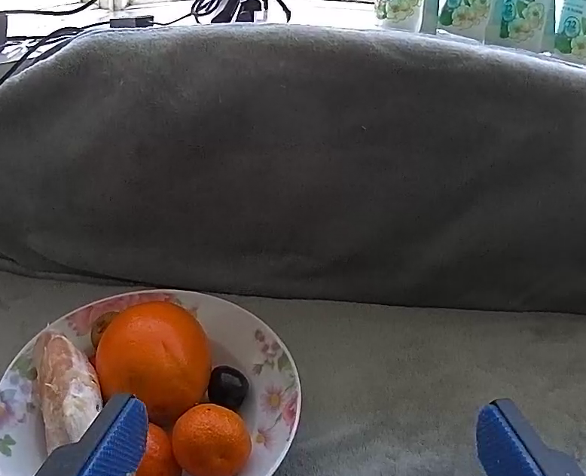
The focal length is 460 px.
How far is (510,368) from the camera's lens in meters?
0.285

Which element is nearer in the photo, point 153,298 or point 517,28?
point 153,298

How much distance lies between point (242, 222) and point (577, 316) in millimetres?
279

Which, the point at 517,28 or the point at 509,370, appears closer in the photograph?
the point at 509,370

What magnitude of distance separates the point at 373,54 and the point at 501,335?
0.216m

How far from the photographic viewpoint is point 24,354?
250mm

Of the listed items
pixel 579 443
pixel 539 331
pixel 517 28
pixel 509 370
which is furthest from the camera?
pixel 517 28

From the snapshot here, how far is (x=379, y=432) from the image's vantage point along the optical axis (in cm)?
24.6

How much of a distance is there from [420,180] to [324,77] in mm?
90

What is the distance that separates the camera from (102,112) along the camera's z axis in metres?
0.279

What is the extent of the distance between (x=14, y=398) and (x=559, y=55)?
552mm

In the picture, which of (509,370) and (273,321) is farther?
(273,321)

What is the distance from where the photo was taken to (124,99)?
27.5 cm

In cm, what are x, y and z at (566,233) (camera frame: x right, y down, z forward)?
(19.5, -0.7, 29.2)

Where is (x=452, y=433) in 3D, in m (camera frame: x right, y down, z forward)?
(0.093, 0.113, 0.242)

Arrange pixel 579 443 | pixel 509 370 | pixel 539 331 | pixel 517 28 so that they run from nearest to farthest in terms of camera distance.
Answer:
1. pixel 579 443
2. pixel 509 370
3. pixel 539 331
4. pixel 517 28

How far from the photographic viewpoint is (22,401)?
0.748ft

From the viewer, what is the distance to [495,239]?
12.08 inches

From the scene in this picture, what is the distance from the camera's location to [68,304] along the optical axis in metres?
0.340

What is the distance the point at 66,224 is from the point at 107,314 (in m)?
0.106

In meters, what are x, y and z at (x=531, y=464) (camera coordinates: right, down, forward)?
(0.048, 0.044, 0.076)

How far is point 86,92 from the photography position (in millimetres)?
275

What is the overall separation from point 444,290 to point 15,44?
46.6cm
